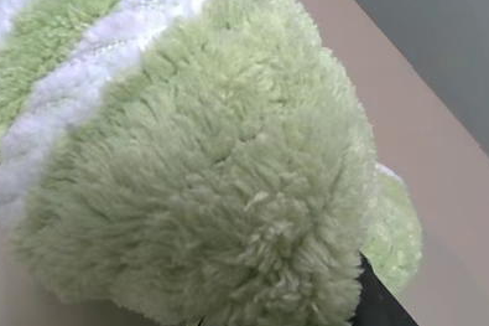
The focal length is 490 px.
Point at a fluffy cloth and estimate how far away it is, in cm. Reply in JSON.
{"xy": [176, 156], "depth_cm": 5.9}
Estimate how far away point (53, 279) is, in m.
0.07
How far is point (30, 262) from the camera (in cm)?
6.9
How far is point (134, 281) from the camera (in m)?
0.07
